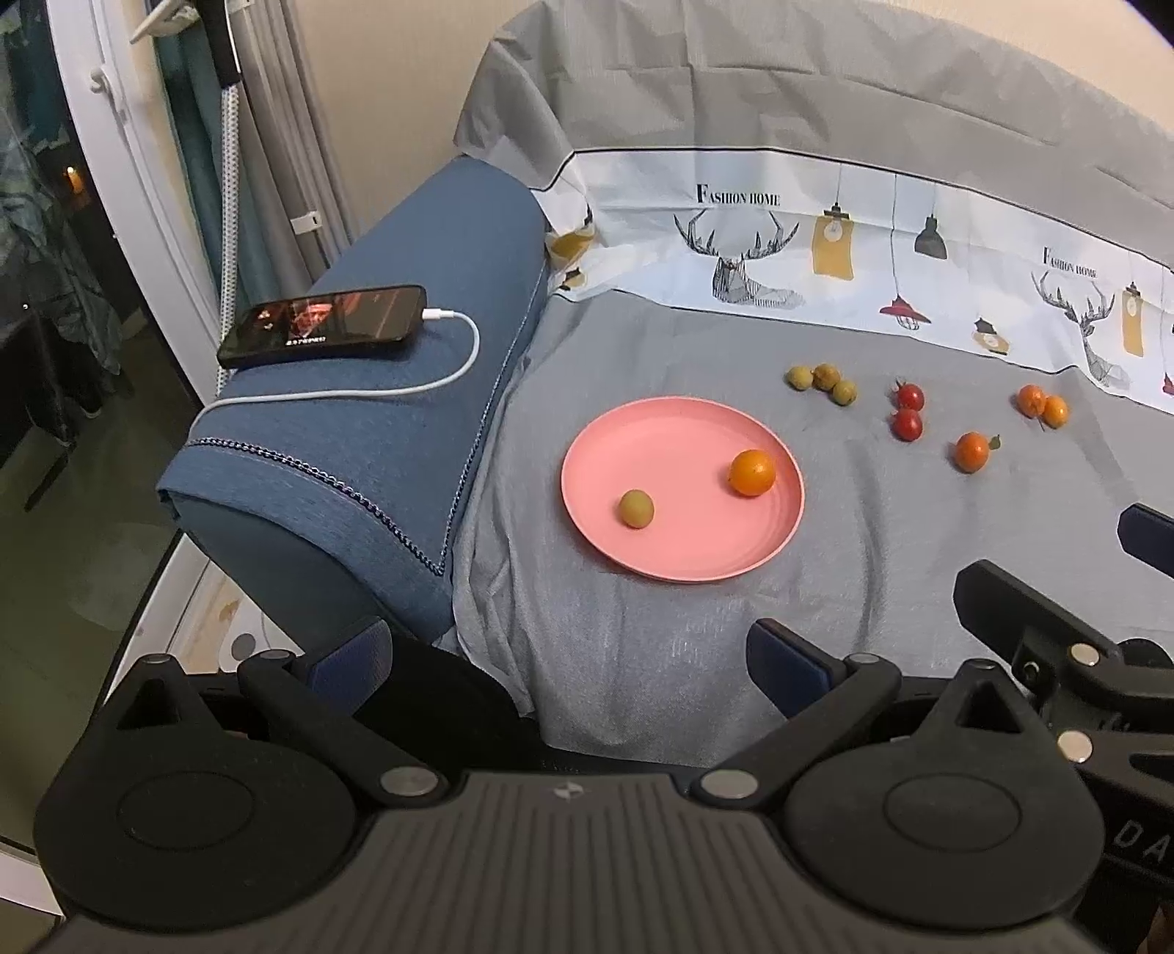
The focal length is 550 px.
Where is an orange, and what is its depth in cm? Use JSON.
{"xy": [752, 472], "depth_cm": 42.8}
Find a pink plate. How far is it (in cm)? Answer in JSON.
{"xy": [670, 448], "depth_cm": 48.3}
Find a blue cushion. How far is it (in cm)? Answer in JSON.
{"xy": [373, 481], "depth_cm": 31.8}
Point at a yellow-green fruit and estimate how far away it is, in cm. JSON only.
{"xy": [637, 508], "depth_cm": 42.4}
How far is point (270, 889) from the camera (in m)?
0.037
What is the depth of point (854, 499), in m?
0.440
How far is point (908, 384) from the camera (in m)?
0.538
